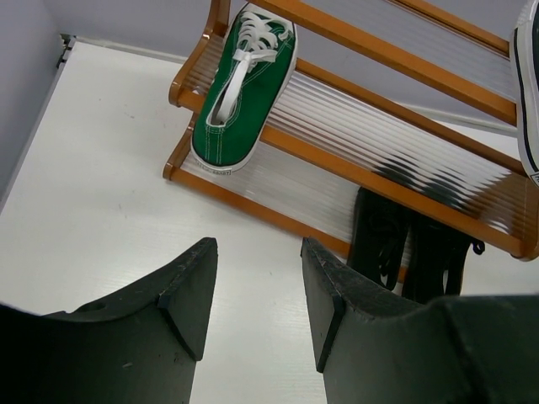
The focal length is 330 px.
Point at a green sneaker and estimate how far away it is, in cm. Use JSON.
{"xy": [242, 117], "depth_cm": 34.3}
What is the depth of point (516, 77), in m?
0.305
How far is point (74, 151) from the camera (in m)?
0.507
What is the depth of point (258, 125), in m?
0.361
